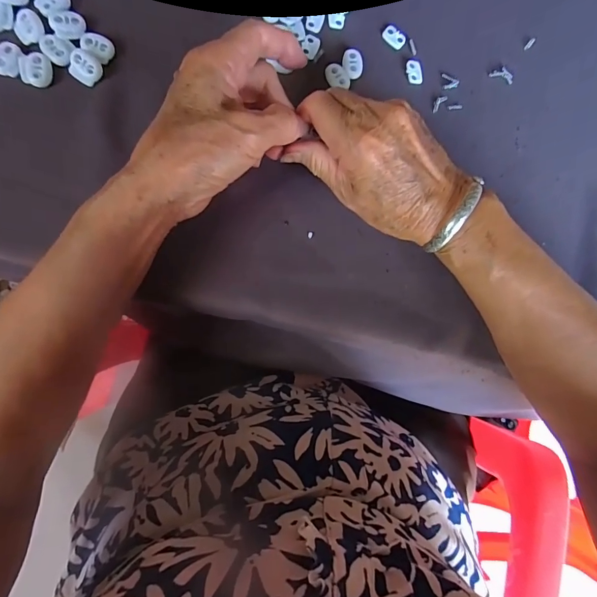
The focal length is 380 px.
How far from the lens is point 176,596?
0.16 m

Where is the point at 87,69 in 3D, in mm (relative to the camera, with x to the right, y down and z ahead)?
(-145, -158, 265)

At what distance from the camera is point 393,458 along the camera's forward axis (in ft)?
0.92

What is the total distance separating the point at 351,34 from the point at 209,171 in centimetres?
19.4

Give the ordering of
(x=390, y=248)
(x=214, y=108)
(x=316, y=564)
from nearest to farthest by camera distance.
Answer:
(x=316, y=564), (x=214, y=108), (x=390, y=248)

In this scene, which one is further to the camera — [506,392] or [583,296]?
[506,392]

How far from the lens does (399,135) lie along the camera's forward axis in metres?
0.22

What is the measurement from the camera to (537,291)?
0.799 ft

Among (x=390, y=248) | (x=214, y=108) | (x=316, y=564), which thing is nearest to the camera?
(x=316, y=564)

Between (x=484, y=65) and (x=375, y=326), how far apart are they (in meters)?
0.24

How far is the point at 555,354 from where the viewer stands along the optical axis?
0.807 feet

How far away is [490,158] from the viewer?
1.030ft

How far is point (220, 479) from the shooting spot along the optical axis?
0.25 m

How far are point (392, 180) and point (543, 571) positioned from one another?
0.33 metres

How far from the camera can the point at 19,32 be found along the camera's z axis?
0.861 feet

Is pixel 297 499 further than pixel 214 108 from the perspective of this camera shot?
Yes

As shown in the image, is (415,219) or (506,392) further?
(506,392)

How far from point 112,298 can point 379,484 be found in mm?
206

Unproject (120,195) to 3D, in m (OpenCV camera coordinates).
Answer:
(-0.091, -0.053, 0.197)

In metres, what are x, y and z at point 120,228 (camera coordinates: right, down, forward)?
(-0.094, -0.037, 0.202)

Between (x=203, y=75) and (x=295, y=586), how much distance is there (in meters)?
0.26

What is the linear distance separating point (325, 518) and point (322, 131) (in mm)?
234

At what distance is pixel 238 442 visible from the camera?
267 mm
